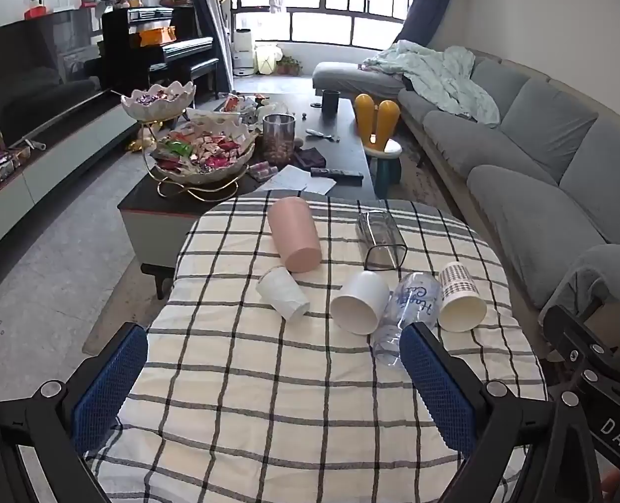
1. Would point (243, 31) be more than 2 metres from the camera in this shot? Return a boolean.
True
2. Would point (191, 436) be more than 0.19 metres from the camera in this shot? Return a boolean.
True
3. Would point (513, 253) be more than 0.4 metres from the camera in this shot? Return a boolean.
True
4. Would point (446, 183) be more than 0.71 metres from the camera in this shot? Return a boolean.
True
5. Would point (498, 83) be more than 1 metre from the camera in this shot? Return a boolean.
True
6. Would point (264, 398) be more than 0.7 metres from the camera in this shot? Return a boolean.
False
